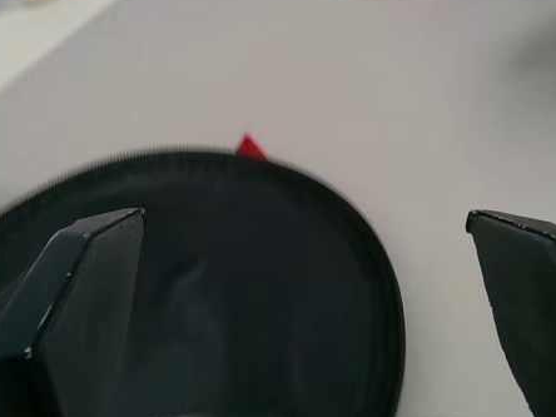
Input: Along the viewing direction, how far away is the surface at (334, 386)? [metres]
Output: 0.169 metres
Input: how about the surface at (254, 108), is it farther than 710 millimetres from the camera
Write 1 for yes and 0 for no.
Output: 0
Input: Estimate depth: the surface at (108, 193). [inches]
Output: 10.3 inches
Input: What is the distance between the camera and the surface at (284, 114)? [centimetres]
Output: 28.5 centimetres
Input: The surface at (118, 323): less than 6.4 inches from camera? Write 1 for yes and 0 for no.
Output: 1
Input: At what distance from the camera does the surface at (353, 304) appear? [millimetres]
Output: 186 millimetres
